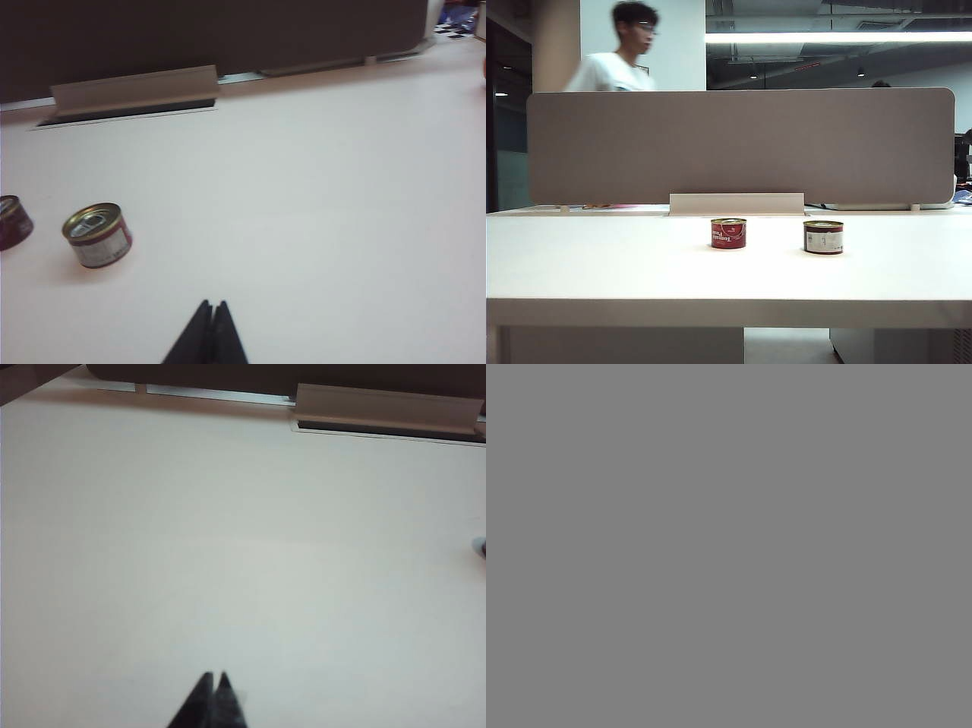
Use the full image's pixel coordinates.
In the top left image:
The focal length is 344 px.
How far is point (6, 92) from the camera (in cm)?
80.7
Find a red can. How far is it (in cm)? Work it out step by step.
Position in the image: (14, 220)
Opposite edges: (17, 196), (17, 244)
Apparent span = 244 - 196 = 48 px
Real span ≈ 5.2 cm
Depth = focal length × real span / apparent span = 344 × 5.2 / 48 = 37.3 cm
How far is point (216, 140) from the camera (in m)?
0.525
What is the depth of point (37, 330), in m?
0.275
